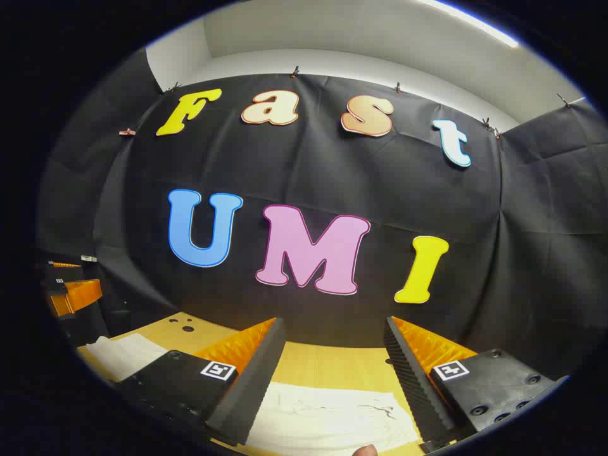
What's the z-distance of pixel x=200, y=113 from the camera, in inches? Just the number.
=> 27.9
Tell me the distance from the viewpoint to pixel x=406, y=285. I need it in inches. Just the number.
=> 27.6
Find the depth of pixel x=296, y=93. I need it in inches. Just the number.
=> 27.9
